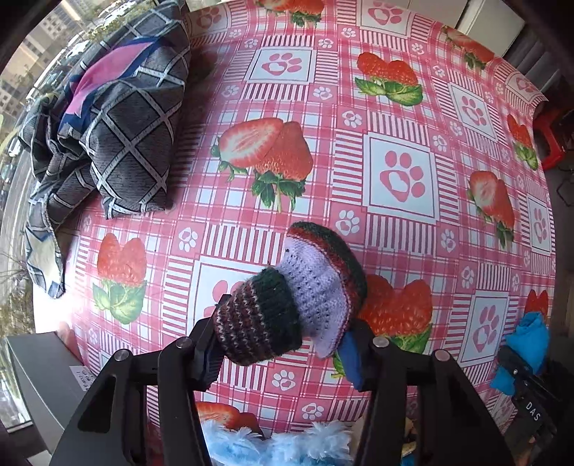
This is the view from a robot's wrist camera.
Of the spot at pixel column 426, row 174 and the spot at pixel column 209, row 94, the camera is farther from the spot at pixel column 209, row 94.
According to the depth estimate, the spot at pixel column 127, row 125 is twelve centimetres from the camera.
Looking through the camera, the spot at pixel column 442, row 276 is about fourteen centimetres away.
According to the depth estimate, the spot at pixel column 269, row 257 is sixteen centimetres from the camera.
